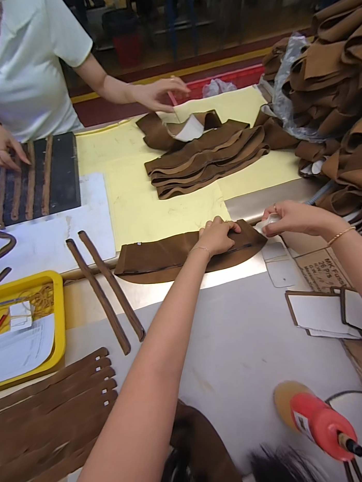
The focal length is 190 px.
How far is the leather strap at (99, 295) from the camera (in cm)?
45.0
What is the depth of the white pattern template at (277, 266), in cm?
44.8
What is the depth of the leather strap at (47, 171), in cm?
57.9
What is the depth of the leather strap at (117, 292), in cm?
45.8
